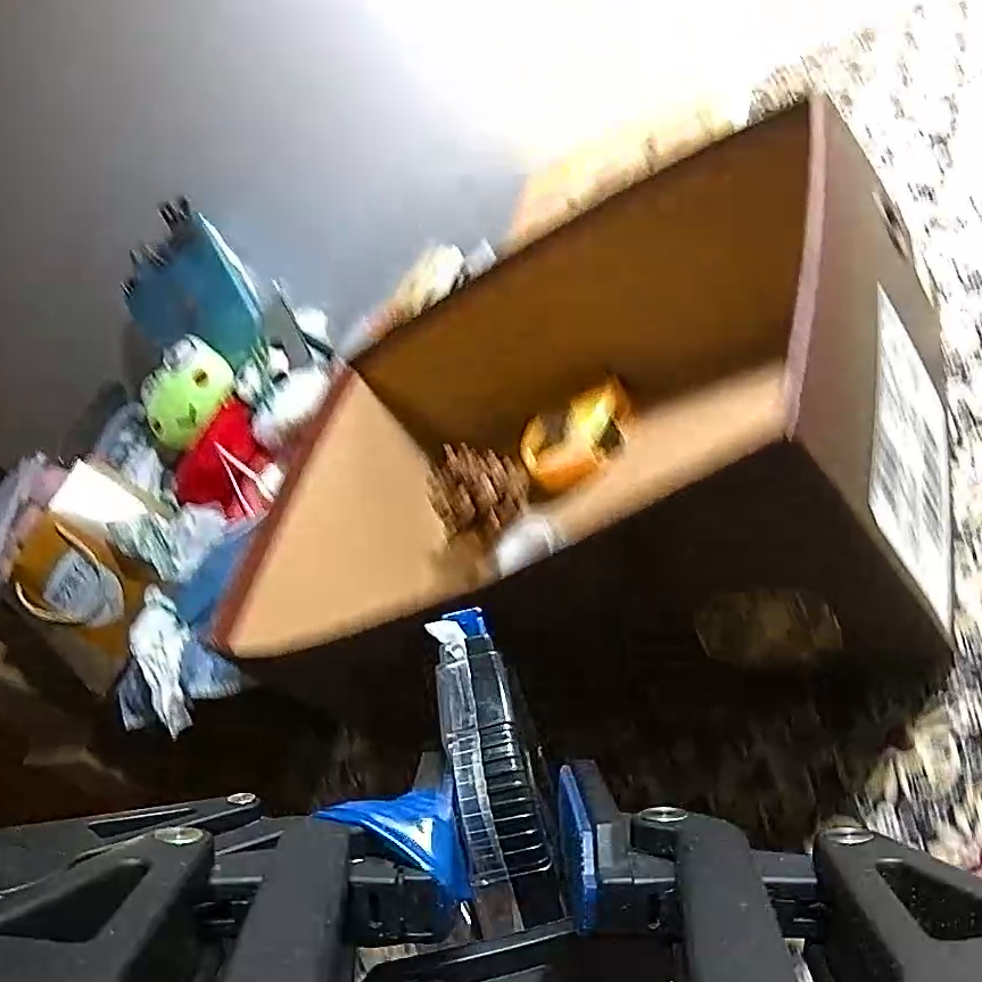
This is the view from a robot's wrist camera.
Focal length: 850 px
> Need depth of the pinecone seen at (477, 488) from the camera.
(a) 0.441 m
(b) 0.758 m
a
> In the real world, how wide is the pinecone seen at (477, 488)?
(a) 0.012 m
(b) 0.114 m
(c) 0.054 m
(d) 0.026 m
c
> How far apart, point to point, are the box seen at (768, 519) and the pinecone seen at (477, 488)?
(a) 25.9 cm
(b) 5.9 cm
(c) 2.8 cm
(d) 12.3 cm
a
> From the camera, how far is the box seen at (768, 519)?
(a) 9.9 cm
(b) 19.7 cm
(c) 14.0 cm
b
